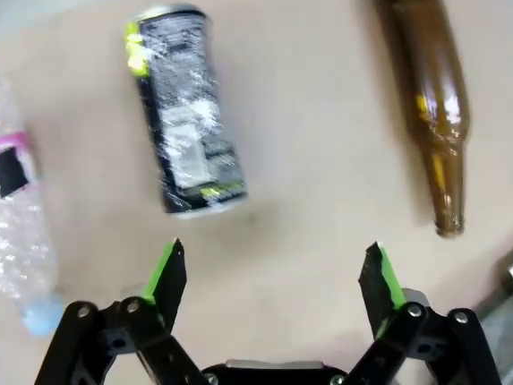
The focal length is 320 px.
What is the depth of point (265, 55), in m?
0.214
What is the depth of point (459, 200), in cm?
23.1
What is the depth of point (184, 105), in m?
0.166
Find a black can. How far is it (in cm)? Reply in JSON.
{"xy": [166, 38], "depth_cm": 15.8}
